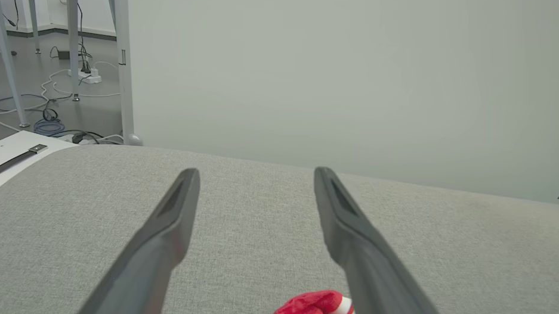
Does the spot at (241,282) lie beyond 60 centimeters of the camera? No
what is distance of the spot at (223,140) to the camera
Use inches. 28.2 inches
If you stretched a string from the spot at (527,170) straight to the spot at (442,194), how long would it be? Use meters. 0.409 meters
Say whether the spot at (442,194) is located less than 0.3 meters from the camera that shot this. No
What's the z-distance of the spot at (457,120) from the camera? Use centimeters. 69.7 centimeters
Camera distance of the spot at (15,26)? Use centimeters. 210.8 centimeters
